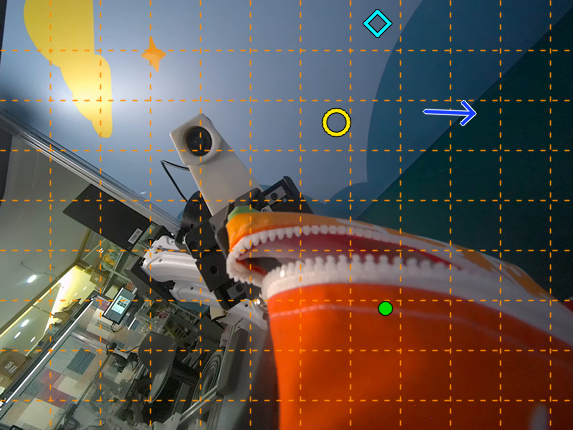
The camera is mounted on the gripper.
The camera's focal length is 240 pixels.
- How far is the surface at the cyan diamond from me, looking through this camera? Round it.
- The depth of the surface at the cyan diamond is 0.48 meters.
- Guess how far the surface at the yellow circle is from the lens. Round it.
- The distance from the camera to the surface at the yellow circle comes out to 0.58 meters.
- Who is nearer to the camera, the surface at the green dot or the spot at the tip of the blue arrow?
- For the surface at the green dot versus the spot at the tip of the blue arrow, closer to the camera is the surface at the green dot.
